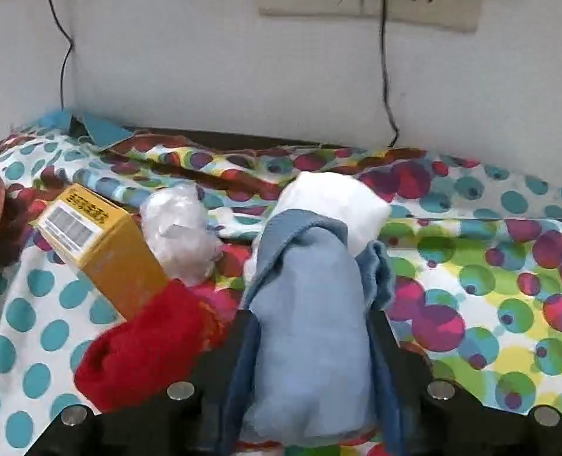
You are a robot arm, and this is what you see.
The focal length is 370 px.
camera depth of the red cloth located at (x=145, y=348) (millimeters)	117
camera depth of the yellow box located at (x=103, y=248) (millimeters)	131
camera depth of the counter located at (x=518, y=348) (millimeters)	162
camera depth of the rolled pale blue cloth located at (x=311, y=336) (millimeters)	89
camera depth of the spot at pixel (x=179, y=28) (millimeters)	298
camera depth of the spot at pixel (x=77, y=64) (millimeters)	370
